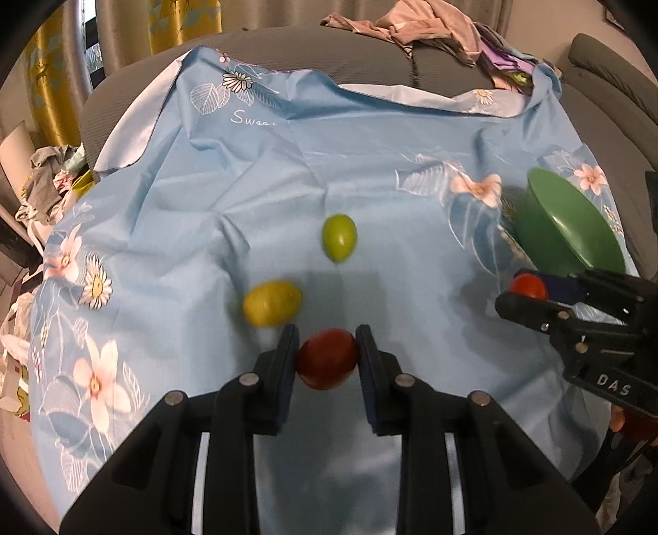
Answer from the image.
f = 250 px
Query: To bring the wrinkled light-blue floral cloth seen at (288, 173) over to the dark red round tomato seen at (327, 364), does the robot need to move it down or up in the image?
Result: down
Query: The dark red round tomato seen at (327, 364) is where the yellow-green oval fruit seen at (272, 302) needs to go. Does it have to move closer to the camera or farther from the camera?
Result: closer
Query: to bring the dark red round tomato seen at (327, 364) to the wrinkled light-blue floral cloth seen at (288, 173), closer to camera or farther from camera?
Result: farther
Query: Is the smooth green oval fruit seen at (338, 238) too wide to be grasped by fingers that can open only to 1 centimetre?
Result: yes
